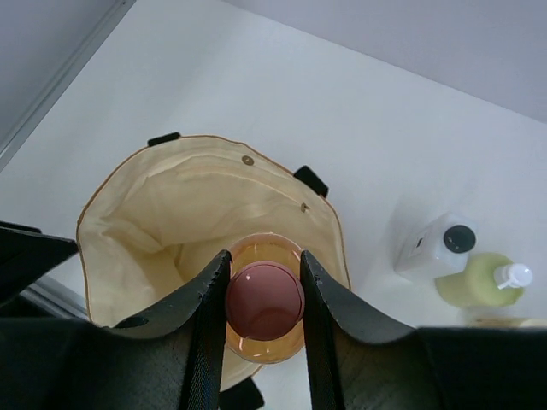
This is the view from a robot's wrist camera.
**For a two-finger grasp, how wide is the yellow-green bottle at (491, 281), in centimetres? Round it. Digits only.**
7

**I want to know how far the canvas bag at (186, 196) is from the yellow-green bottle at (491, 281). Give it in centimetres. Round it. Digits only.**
43

